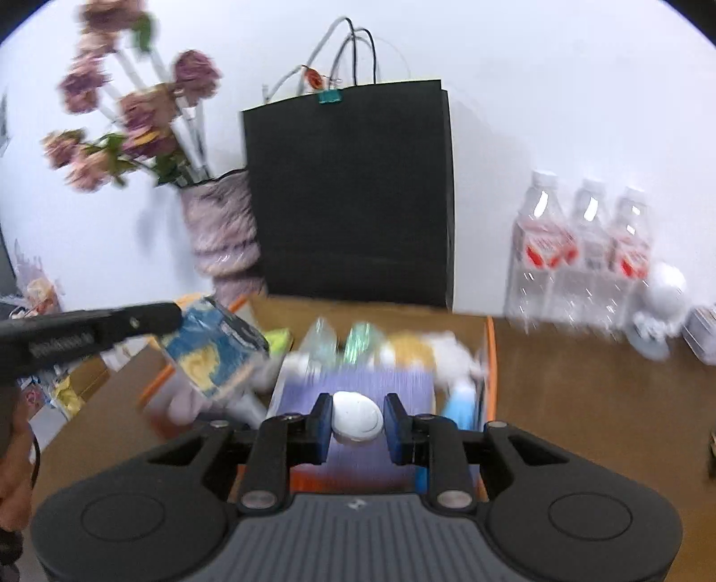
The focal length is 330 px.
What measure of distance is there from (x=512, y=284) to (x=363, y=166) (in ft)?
0.867

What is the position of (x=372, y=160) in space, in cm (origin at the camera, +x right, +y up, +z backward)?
(1.3, 16.7, -31.7)

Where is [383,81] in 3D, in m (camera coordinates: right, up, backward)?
(0.031, 0.315, -0.352)

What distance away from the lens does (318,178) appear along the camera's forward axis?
349mm

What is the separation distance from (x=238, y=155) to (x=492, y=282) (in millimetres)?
452

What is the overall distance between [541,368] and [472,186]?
0.827 ft

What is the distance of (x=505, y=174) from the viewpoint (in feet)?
1.229

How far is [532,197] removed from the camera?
1.174 feet

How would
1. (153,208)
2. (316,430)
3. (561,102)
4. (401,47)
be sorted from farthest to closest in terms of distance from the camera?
(153,208) > (401,47) > (561,102) > (316,430)

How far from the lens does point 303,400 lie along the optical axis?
271 millimetres

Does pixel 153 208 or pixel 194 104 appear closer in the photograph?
pixel 194 104

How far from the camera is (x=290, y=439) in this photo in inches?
3.43

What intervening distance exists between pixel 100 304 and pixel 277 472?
1.263 metres

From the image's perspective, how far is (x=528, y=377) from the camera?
36.2 cm

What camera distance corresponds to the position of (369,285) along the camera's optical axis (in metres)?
0.403

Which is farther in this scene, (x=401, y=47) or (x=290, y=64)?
(x=290, y=64)

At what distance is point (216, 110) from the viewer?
0.434 metres
